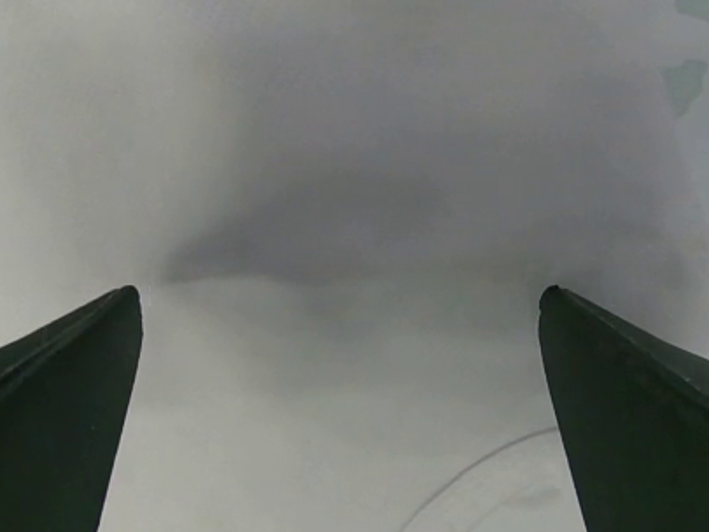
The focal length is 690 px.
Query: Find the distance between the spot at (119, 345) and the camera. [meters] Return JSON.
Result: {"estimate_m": 0.13}
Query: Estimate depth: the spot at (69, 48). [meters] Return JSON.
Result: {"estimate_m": 0.13}
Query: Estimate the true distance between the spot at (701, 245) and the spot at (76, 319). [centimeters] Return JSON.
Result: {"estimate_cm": 13}
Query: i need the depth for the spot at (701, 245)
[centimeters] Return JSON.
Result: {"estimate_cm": 15}
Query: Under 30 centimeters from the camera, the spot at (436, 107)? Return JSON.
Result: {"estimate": true}
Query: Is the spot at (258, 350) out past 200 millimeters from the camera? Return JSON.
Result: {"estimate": false}
